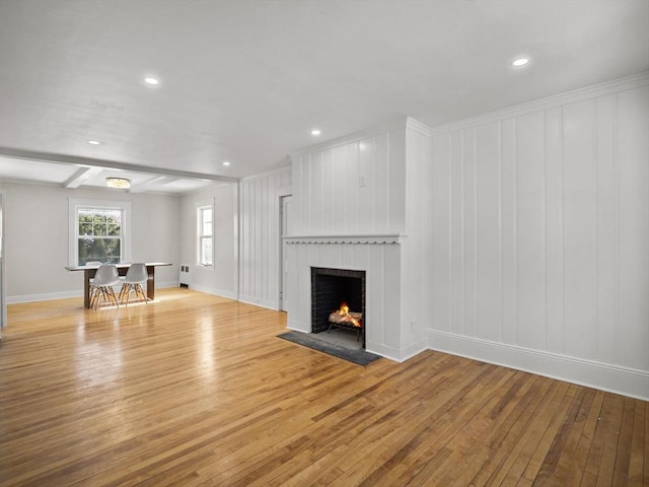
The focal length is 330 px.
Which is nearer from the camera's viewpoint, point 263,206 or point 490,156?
point 490,156

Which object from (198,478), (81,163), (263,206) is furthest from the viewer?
(263,206)

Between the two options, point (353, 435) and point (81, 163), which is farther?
point (81, 163)

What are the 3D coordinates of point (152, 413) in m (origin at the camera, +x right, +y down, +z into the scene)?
(-1.29, 1.28, 2.52)

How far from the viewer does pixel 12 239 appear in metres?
7.16

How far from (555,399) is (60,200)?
969cm

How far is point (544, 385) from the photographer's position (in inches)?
118

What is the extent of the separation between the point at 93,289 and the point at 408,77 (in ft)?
23.6

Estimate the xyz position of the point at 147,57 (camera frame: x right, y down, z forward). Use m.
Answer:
(-1.28, -1.35, 2.43)

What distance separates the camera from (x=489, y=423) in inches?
93.3

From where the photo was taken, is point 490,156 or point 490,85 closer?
point 490,85

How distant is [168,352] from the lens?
3898 mm

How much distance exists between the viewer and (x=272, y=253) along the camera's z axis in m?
6.29

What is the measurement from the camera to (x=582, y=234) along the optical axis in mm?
3018

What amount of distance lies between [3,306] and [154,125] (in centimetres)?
359

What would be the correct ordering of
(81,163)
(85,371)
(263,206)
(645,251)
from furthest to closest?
(263,206), (81,163), (85,371), (645,251)

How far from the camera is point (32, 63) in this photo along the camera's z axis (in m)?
2.50

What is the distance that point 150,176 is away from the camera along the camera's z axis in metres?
6.90

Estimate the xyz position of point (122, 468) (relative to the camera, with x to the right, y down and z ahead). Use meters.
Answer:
(-1.15, 1.28, 1.90)

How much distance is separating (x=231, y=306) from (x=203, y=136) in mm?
3497

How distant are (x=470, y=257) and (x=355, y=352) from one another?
5.48ft

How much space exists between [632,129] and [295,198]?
369 cm

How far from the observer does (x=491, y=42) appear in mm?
2266
